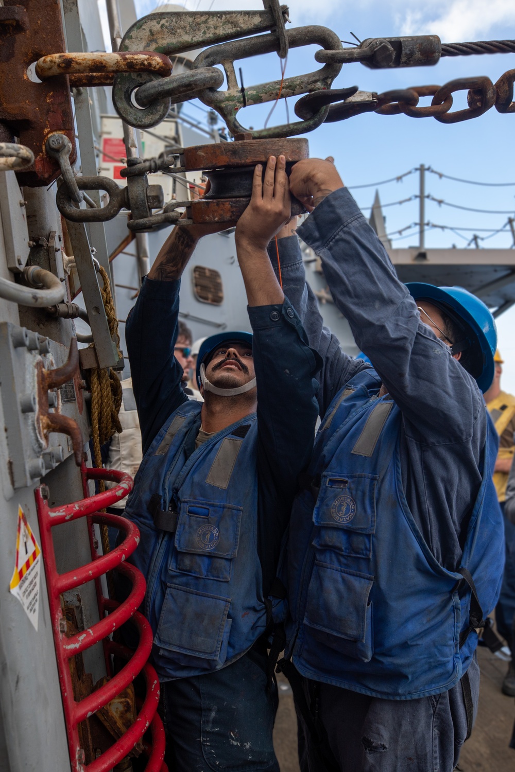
distance camera to the metal pulley block near (236, 174) (metres) = 1.45
line length the blue hard hat near (468, 322) to the surface at (294, 352) (metres) = 0.40
the blue hard hat near (468, 322) z-depth (metres) = 1.72
nearest pick (the surface at (294, 352), the surface at (146, 339)) = surface at (294, 352)
lens-to-surface at (415, 545) distance (metres) = 1.48
the surface at (352, 566) observed depth (metres) = 1.52
